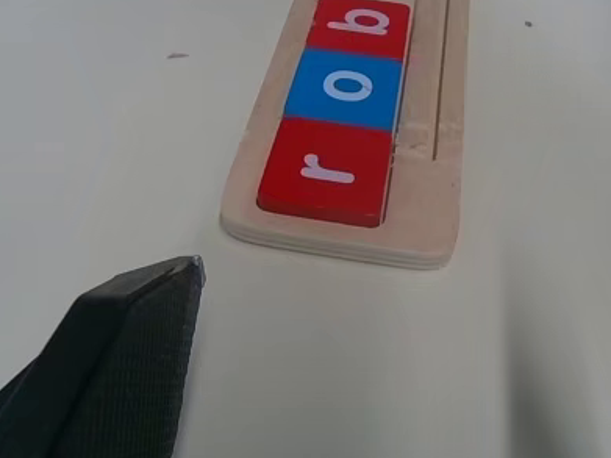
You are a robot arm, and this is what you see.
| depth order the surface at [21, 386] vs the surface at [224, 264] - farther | The surface at [224, 264]. |
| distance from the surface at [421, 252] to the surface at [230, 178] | 0.058 metres. |
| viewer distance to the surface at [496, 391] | 0.144 metres. |
